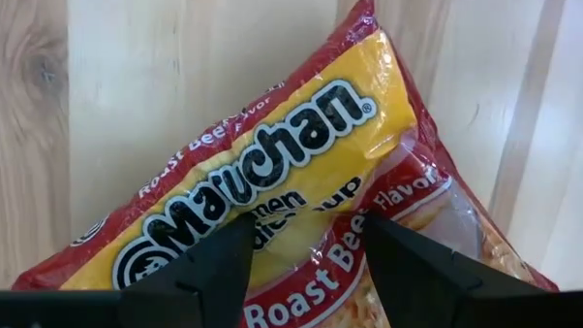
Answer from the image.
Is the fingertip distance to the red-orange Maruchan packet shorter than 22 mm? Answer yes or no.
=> No.
